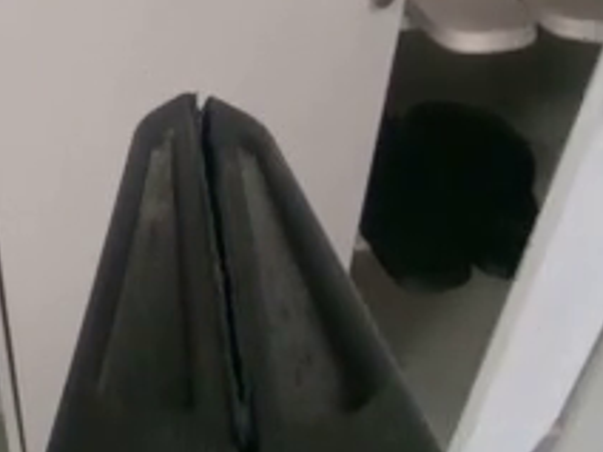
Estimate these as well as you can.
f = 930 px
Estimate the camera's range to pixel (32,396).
0.587 metres.

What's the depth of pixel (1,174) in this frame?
0.461 metres.

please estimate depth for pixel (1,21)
0.402 metres.

